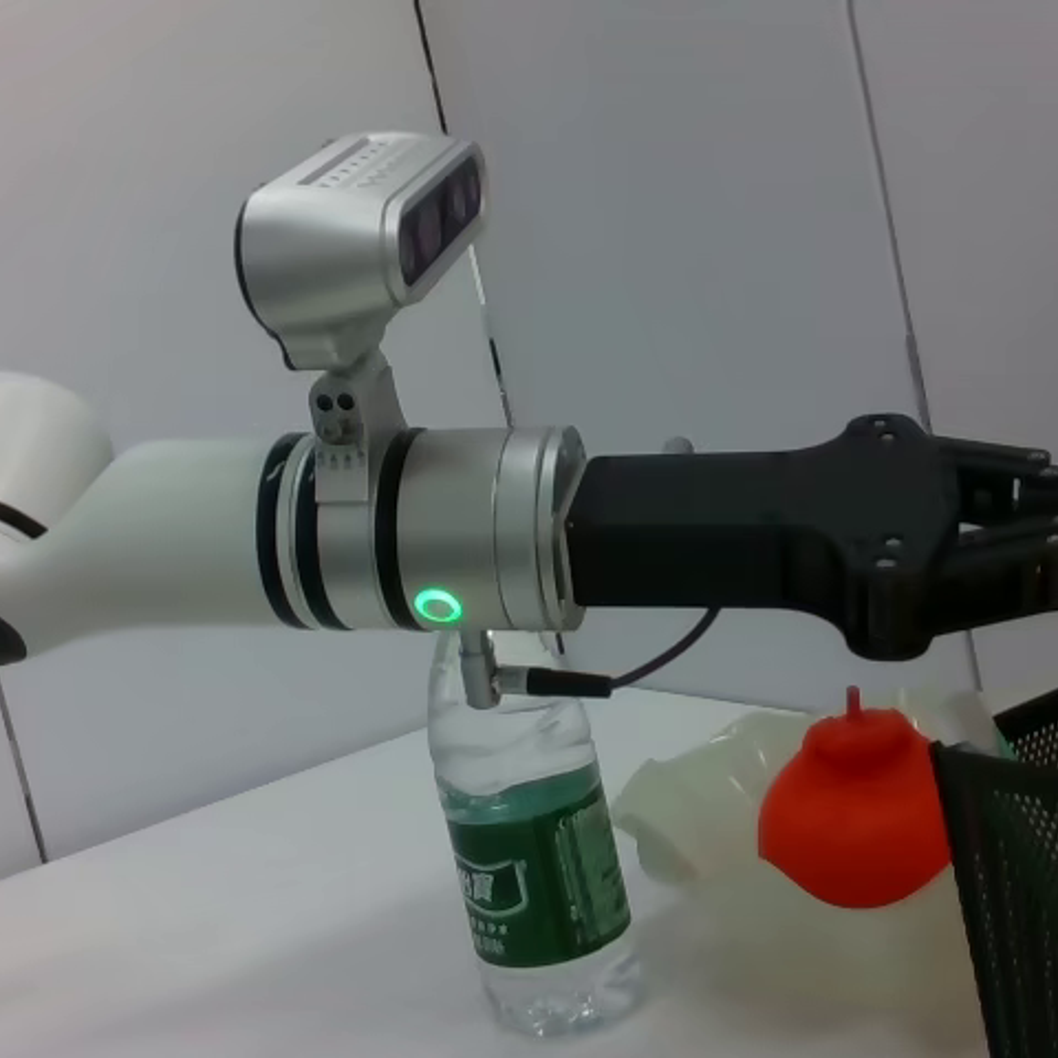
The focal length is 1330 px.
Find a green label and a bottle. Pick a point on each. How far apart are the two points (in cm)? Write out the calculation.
Green label: pixel (543, 887), depth ≈ 47.6 cm
Bottle: pixel (514, 765), depth ≈ 47.5 cm
Offset in the image plane ≈ 4.4 cm
Depth offset = 47.6 - 47.5 = 0.1 cm
Total distance = √(offset in the image plane² + depth offset²) = √(4.4² + 0.1²) = 4.4 cm
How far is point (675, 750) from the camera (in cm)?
80.5
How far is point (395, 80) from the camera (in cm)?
97.2
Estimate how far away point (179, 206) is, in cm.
90.4
